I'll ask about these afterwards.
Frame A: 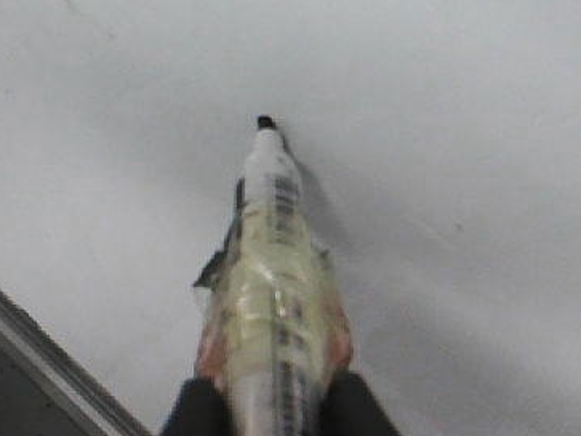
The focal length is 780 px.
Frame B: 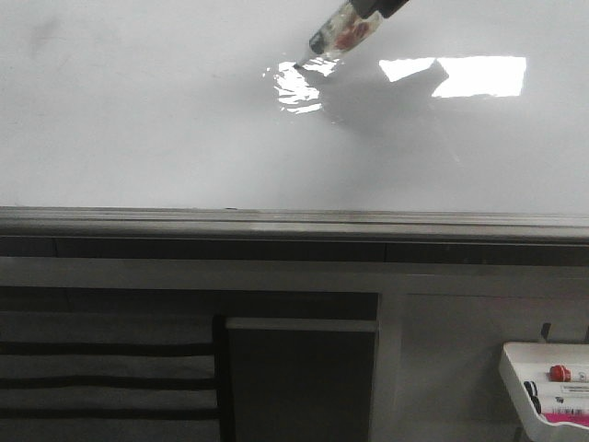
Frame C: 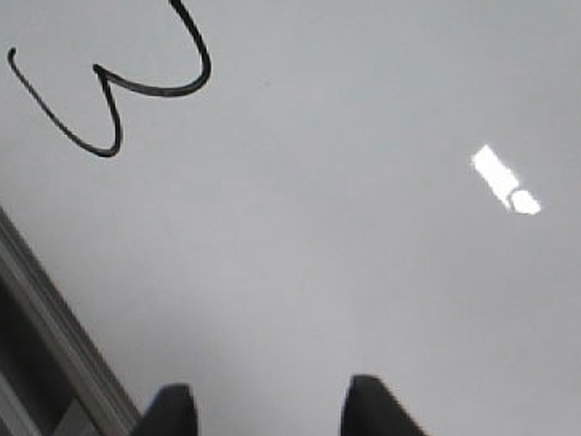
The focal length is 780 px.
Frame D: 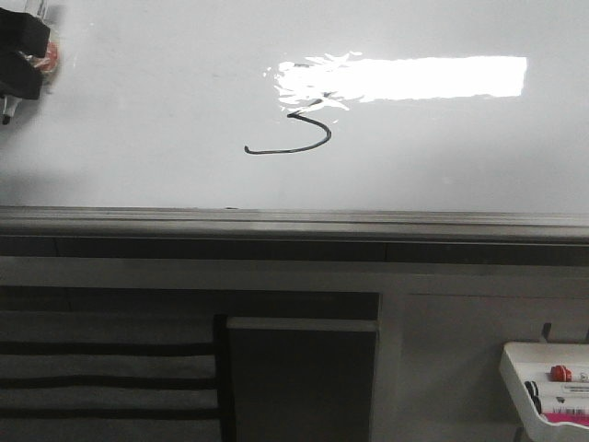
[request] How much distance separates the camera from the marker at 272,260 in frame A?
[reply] 13.3 cm, roughly.
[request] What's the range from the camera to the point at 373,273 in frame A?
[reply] It's 18.0 cm away.
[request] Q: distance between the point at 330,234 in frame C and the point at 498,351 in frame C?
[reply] approx 7.3 cm
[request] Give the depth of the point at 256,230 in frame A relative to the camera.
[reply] 14.1 cm.
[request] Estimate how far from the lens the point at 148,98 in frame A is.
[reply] Estimated at 19.5 cm.
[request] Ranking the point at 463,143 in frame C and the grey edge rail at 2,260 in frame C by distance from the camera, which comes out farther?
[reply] The grey edge rail at 2,260 in frame C is further away.
